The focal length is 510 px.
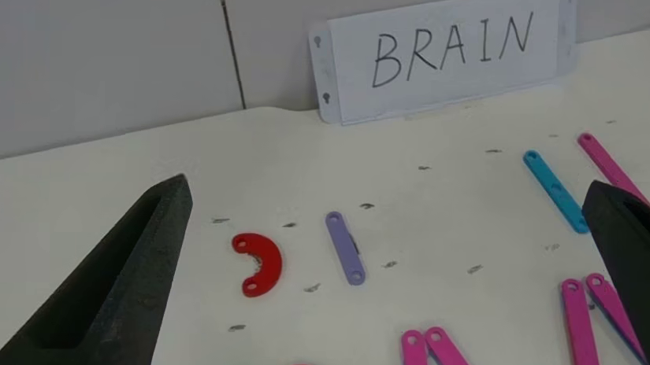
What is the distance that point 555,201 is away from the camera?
21.48 inches

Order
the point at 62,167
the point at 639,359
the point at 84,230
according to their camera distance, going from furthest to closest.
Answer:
the point at 62,167, the point at 84,230, the point at 639,359

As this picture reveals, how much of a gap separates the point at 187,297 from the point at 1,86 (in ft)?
1.009

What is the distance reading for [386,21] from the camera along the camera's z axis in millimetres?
599

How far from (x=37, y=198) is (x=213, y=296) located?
0.247m

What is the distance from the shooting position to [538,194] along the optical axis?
0.556 metres

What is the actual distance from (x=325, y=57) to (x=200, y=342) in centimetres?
34.4

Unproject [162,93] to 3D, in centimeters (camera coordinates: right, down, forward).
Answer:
(-19.0, -10.5, 61.4)

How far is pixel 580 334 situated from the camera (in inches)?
17.47

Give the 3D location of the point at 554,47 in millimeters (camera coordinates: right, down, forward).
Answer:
(299, -175, 654)

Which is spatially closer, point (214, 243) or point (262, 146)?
point (214, 243)

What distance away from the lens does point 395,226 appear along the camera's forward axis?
0.537 m

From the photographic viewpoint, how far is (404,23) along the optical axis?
0.603m

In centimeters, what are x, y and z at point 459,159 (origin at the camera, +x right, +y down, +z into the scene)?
(15.9, -2.7, 59.4)

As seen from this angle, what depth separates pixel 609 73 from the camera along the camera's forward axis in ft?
2.229

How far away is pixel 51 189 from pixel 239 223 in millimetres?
223

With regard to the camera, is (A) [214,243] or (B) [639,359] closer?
(B) [639,359]

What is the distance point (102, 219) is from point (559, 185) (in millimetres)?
502

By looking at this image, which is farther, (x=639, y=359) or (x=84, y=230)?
(x=84, y=230)

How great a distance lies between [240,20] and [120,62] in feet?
0.460

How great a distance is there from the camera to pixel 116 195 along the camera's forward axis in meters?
0.577

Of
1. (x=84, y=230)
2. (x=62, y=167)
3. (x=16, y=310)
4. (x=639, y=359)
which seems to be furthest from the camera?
(x=62, y=167)

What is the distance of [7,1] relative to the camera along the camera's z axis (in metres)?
0.501
